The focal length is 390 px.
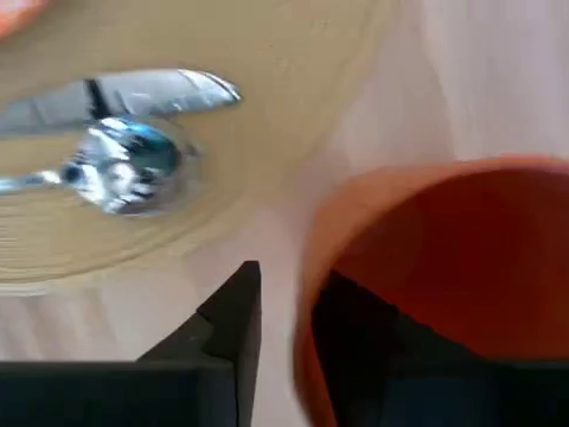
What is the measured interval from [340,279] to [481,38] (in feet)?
0.445

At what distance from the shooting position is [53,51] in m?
0.160

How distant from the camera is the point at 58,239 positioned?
17.4 centimetres

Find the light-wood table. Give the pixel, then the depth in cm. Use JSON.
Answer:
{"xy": [502, 82], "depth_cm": 17.1}

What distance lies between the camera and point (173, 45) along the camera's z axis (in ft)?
0.533

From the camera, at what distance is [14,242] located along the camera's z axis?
0.174 meters

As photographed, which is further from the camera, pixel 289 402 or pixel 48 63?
pixel 289 402

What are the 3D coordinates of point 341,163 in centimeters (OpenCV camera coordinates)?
(2.5, -2.2, 17.4)

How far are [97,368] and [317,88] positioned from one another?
0.154 metres

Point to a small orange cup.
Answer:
[467, 261]

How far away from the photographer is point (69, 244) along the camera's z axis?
175mm

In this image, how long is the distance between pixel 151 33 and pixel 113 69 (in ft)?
0.074

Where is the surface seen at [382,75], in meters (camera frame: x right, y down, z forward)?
(0.041, -0.059, 0.169)

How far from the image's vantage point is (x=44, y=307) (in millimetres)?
180

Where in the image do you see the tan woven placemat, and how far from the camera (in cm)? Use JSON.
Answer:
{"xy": [266, 71], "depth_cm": 16.6}

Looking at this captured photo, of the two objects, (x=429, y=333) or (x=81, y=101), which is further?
(x=81, y=101)

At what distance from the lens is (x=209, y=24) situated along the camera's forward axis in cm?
16.2

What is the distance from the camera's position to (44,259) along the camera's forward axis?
0.576 feet

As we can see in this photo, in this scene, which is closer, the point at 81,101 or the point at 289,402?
the point at 81,101

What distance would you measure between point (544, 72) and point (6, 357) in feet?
0.935
